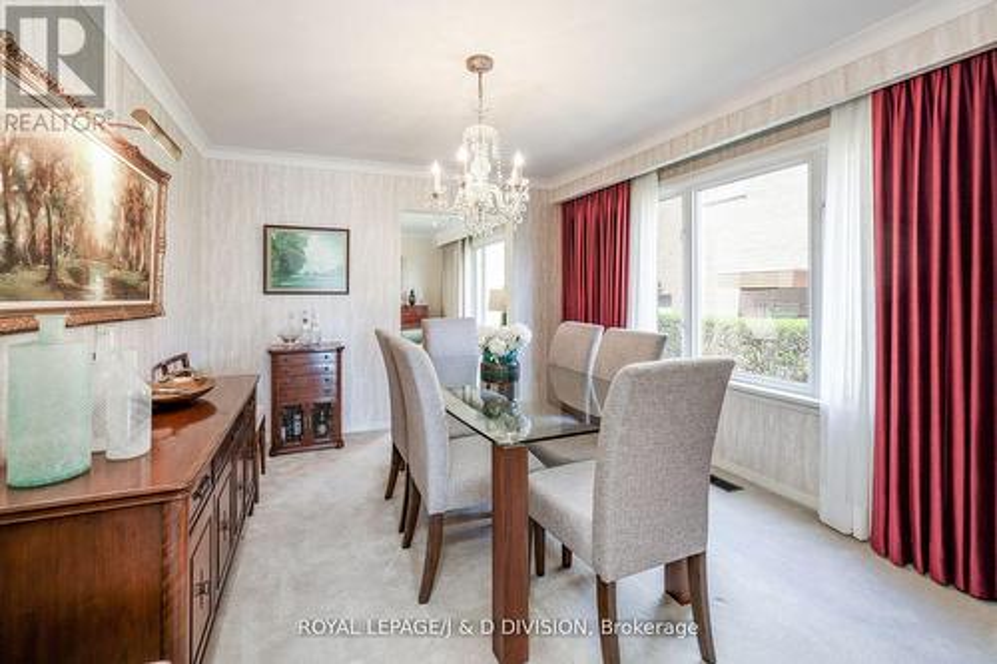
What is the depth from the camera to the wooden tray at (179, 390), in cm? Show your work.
Opposite edges: (151, 395), (215, 384)
Physical size parallel to the image plane ≈ 28.0 cm
Size in the image = sqrt((215 - 151)^2 + (395 - 384)^2) = 65 px
Focal length ≈ 470 px
Distance = focal length * physical size / size in the image = 470 * 28.0 / 65 = 202.5 cm
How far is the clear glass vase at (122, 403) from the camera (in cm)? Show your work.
Opposite edges: (111, 330), (111, 460)
Physical size parallel to the image plane ≈ 38.2 cm
Size in the image = 460 - 330 = 130 px
Distance = focal length * physical size / size in the image = 470 * 38.2 / 130 = 138.1 cm
